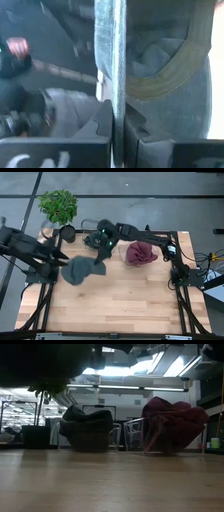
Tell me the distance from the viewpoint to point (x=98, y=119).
7.3 cm
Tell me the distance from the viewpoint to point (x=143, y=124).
6.9 cm
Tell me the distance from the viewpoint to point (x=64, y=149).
3.4 cm
